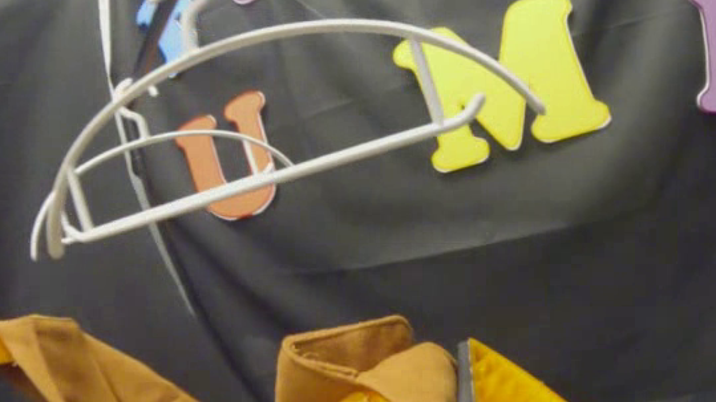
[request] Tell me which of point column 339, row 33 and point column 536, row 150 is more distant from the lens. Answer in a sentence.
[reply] Between point column 339, row 33 and point column 536, row 150, the greater distance from the camera belongs to point column 339, row 33.
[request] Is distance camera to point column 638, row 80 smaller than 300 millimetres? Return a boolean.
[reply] false
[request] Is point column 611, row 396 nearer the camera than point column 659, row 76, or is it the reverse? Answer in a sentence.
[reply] Comparing how far point column 611, row 396 and point column 659, row 76 are from the camera, the nearer is point column 659, row 76.
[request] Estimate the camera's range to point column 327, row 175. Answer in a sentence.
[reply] The range from the camera to point column 327, row 175 is 886 millimetres.
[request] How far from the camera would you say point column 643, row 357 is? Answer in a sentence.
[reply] Seen from the camera, point column 643, row 357 lies at a depth of 716 millimetres.
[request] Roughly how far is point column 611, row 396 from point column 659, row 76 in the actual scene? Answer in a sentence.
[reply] Going straight from point column 611, row 396 to point column 659, row 76 covers 812 millimetres.
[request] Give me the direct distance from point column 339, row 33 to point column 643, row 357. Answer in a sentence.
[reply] The segment joining point column 339, row 33 and point column 643, row 357 has a length of 1026 millimetres.
